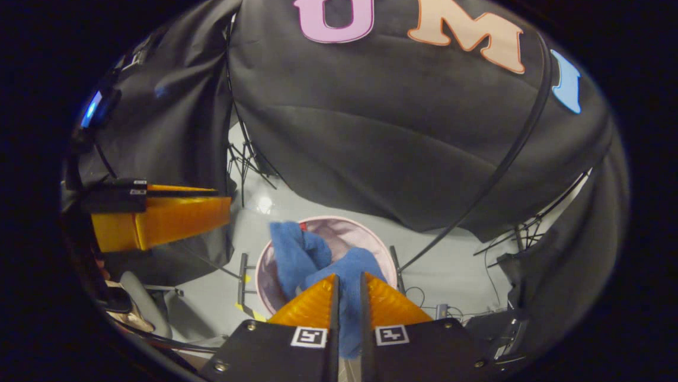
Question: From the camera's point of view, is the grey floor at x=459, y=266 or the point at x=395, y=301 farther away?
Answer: The grey floor at x=459, y=266.

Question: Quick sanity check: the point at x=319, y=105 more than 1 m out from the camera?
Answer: No.

